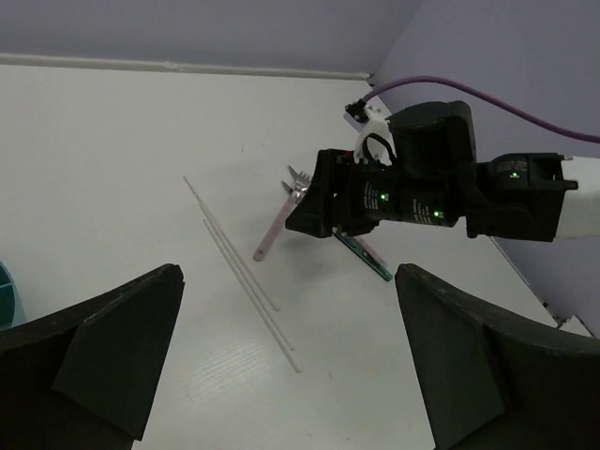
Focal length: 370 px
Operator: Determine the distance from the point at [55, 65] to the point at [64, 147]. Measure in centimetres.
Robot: around 17.9 cm
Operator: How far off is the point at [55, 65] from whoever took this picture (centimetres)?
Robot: around 54.7 cm
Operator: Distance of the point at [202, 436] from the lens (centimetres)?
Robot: around 35.3 cm
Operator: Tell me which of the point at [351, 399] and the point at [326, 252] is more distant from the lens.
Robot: the point at [326, 252]
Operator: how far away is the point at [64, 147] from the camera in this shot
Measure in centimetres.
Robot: around 46.3 cm
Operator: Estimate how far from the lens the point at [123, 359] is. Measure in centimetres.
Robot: around 10.1 cm
